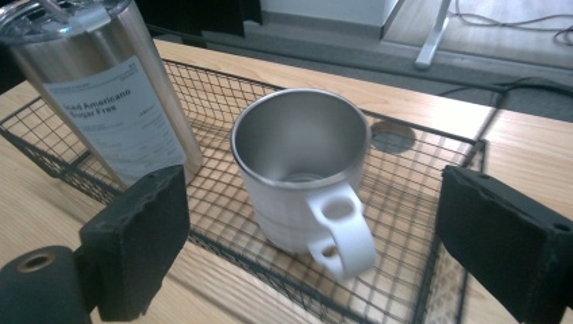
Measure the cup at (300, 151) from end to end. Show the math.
Physical size ≈ 11.6 cm
Edge pixels: (298, 89), (305, 251)
Size in the image = √((305 − 298)² + (251 − 89)²) = 162 px
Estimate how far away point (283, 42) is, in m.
1.696
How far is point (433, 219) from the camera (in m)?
0.247
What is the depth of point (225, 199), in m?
0.279
